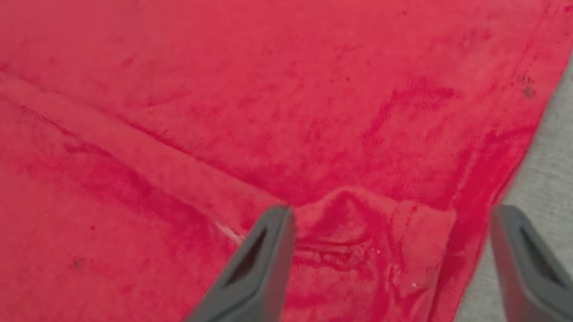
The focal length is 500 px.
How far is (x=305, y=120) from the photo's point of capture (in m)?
0.194

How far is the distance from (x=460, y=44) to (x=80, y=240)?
0.535 feet

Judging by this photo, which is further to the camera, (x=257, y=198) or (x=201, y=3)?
(x=201, y=3)

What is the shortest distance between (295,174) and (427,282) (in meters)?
0.062

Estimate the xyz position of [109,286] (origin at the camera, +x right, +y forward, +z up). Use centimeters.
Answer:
(-5.8, 17.7, -4.2)

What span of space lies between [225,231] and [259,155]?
0.032 m

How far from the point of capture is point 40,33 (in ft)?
0.790

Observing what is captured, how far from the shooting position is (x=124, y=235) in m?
0.184

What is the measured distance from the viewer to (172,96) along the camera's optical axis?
211 millimetres

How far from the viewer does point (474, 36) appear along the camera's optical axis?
202mm

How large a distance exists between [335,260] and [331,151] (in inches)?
1.68

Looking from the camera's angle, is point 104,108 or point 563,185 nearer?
point 563,185

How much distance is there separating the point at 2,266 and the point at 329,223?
11.6 centimetres

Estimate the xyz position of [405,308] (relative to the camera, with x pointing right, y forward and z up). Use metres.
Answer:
(0.038, 0.153, -0.047)

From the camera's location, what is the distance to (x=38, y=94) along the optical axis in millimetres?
219

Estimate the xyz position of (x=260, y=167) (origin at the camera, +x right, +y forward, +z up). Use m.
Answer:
(-0.009, 0.187, -0.002)

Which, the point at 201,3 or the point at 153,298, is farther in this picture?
the point at 201,3

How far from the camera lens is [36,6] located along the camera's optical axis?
0.251 metres

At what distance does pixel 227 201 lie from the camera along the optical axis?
6.93 inches

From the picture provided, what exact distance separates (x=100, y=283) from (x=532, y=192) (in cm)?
15.3

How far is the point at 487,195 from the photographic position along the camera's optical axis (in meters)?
0.164
